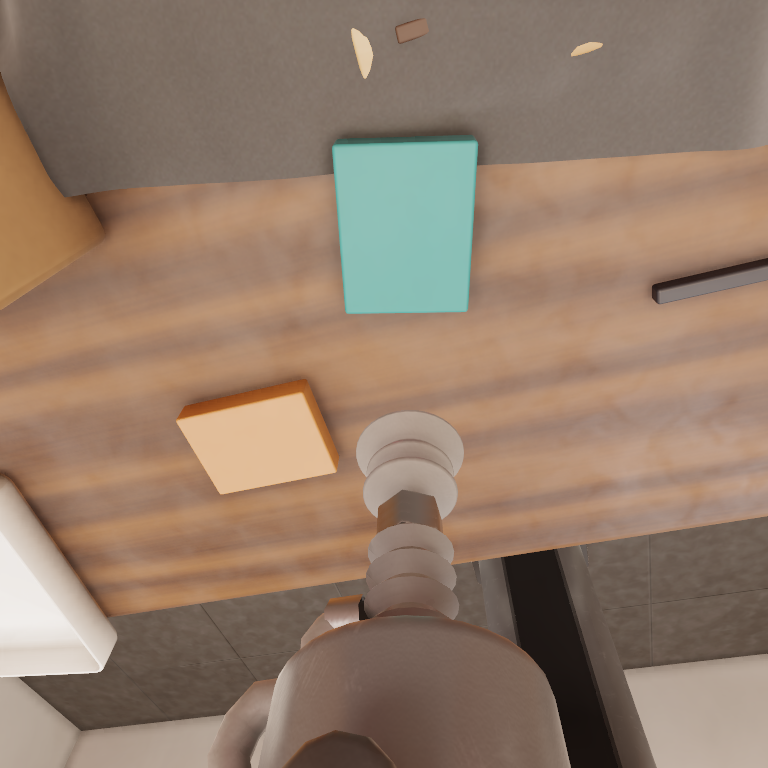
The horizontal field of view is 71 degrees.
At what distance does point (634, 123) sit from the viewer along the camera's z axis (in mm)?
261

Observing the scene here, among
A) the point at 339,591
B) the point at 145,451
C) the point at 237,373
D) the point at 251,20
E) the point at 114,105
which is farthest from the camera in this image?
the point at 339,591

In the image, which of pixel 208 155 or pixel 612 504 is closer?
pixel 208 155

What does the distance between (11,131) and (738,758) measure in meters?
2.11

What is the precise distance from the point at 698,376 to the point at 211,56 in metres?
0.33

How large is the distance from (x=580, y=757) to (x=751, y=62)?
0.85 metres

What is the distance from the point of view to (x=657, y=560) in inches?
58.92

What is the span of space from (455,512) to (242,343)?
0.20m

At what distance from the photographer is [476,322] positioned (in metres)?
0.32

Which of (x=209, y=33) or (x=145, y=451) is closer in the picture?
(x=209, y=33)

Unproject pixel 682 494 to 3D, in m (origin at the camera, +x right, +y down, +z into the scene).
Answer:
(0.221, 0.082, 0.394)

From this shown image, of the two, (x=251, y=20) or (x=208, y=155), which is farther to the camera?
(x=208, y=155)

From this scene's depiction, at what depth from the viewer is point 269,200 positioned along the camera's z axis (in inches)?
11.36

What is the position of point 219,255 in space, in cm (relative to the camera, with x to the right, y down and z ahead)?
(-9.5, -7.4, 30.6)

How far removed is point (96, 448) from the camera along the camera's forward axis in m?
0.39

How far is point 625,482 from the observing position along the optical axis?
0.39m

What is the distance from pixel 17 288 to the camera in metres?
0.23

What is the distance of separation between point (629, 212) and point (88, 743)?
2.71 metres

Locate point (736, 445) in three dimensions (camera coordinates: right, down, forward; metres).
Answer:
(0.244, 0.042, 0.368)

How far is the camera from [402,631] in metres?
0.07

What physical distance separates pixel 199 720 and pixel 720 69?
248.0 cm

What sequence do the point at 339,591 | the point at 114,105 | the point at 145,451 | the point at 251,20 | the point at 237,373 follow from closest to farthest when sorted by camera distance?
the point at 251,20
the point at 114,105
the point at 237,373
the point at 145,451
the point at 339,591

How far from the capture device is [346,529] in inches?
16.78
